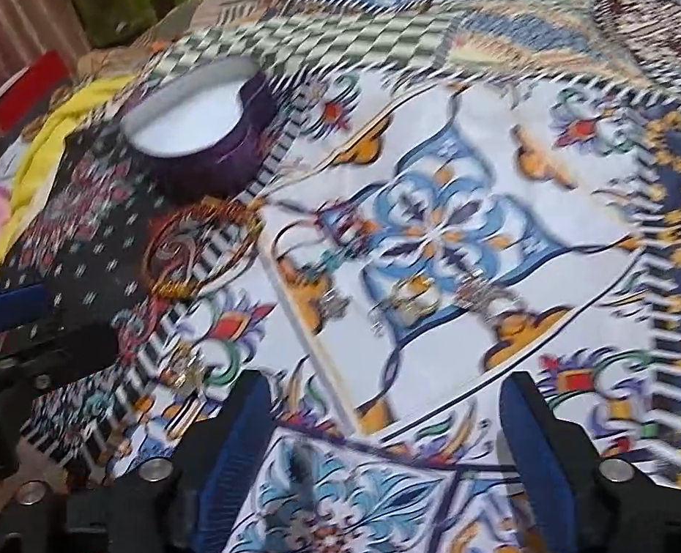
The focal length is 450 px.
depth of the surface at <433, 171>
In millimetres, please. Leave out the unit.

212

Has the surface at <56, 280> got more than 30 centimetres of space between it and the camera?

nope

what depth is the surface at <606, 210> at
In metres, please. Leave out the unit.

0.180

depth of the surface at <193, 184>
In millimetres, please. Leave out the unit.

232

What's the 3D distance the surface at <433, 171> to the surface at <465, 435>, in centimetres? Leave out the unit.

12.6

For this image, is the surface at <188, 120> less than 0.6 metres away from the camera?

yep

